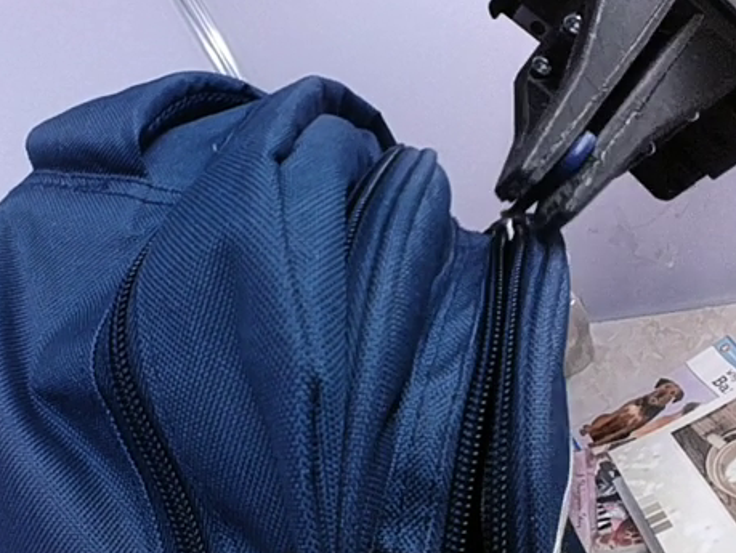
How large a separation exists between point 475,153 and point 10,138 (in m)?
0.639

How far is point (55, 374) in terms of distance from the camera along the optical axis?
0.331ft

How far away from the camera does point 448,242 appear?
122 mm

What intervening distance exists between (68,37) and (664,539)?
91.9cm

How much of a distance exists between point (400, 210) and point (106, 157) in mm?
82

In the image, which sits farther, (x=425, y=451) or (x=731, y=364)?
(x=731, y=364)

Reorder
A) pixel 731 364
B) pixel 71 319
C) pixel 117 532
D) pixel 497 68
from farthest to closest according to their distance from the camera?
pixel 497 68, pixel 731 364, pixel 71 319, pixel 117 532

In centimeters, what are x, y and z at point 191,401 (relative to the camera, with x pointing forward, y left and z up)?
(8.8, 2.9, -2.0)

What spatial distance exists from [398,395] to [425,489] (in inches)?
0.67

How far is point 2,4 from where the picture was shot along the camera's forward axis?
24.14 inches

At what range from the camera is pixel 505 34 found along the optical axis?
0.675 metres

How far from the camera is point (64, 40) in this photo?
0.690 metres

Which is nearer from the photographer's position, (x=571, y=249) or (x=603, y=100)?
(x=603, y=100)

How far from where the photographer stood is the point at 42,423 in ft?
0.328

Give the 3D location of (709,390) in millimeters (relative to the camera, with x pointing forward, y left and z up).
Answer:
(515, -362, -114)

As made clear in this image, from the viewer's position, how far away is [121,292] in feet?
0.318

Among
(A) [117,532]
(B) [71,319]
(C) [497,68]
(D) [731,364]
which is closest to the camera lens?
(A) [117,532]

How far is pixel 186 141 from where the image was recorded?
5.84 inches

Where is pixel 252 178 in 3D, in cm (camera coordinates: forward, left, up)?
(9.7, 2.0, 1.7)

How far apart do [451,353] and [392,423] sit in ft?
0.061

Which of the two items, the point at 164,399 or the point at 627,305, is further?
the point at 627,305

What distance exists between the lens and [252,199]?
94mm

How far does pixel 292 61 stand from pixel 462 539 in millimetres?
873
